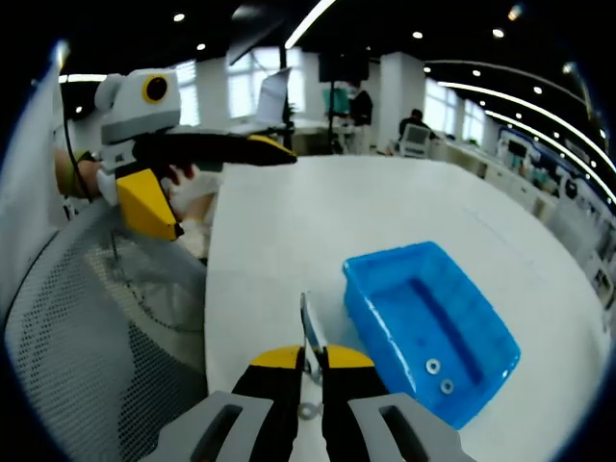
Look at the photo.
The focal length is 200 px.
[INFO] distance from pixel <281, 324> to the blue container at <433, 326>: 6.2 inches
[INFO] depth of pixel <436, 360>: 5.7 inches
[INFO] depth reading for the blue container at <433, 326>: 6.9 inches
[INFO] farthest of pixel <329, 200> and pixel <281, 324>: Pixel <329, 200>
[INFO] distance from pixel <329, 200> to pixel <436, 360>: 13.1 inches
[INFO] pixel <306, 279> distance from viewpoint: 9.2 inches
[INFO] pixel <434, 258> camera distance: 7.9 inches
